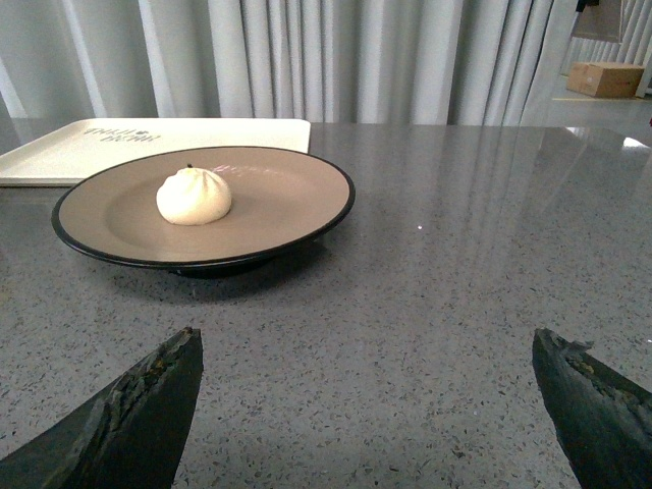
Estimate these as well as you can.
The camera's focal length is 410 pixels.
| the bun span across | 0.057 m |
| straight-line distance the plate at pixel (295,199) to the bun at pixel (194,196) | 0.089 m |
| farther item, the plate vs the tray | the tray |
